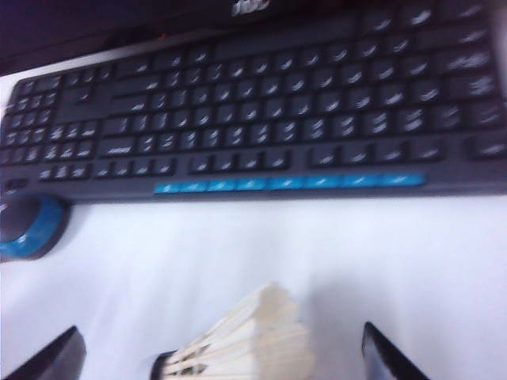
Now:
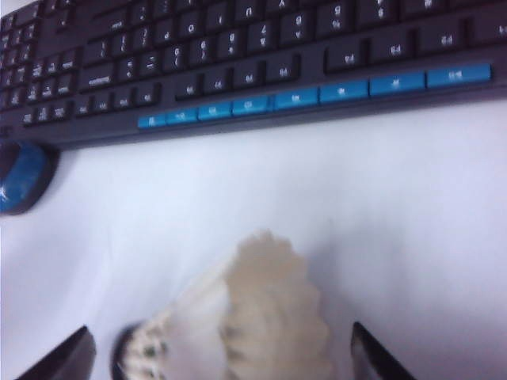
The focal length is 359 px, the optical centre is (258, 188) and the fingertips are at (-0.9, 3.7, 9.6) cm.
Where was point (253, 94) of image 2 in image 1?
[254, 176]
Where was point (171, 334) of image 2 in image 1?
[207, 356]
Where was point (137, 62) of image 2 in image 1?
[156, 139]
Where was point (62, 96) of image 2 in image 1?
[81, 158]
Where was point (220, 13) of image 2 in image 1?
[229, 112]
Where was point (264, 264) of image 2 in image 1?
[277, 305]
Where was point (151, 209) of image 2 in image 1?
[164, 260]
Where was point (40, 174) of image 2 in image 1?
[58, 224]
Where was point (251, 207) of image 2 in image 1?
[251, 261]
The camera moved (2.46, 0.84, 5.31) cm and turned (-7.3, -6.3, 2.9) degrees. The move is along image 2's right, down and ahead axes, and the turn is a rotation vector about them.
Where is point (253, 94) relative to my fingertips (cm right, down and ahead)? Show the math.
Match in image 1: (254, 176)
Lens distortion: small
With the camera's turn undone = (254, 176) rotated by (7.3, 6.3, -2.9) degrees = (292, 129)
Shift in x = 292 - 253 = 39 px
Pixels from centre = 292 - 258 = 34 px
Depth = (focal length × move right - pixels from centre × move ahead) / shift = (359 × 2.46 - 34 × 5.31) / 39 = (883.14 - 180.54) / 39 = 702.6 / 39 = 18.0 cm
Right of the camera = (x - centre x) × depth / focal length = (253 - 258) × 18.0 / 359 = -0.3 cm
Down from the camera = (y - centre y) × depth / focal length = (94 - 188) × 18.0 / 359 = -4.7 cm
From the fingertips = (right, down, depth) - fingertips = (-0.3, -4.7, 18.0) - (-0.9, 3.7, 9.6) = (0.6, -8.4, 8.4) cm
Between the fingers? no
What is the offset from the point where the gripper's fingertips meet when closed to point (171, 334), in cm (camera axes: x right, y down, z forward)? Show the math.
Match in image 1: (207, 356)
Lens distortion: small
With the camera's turn undone = (207, 356) rotated by (7.3, 6.3, -2.9) degrees = (255, 303)
Shift in x = 255 - 171 = 84 px
Pixels from centre = 255 - 258 = -3 px
Depth = (focal length × move right - pixels from centre × move ahead) / shift = (359 × 2.46 - (-3) × 5.31) / 84 = (883.14 - (-15.93)) / 84 = 899.07 / 84 = 10.7 cm
Right of the camera = (x - centre x) × depth / focal length = (171 - 258) × 10.7 / 359 = -2.6 cm
Down from the camera = (y - centre y) × depth / focal length = (334 - 188) × 10.7 / 359 = 4.4 cm
From the fingertips = (right, down, depth) - fingertips = (-2.6, 4.4, 10.7) - (-0.9, 3.7, 9.6) = (-1.7, 0.7, 1.1) cm
Between the fingers? maybe
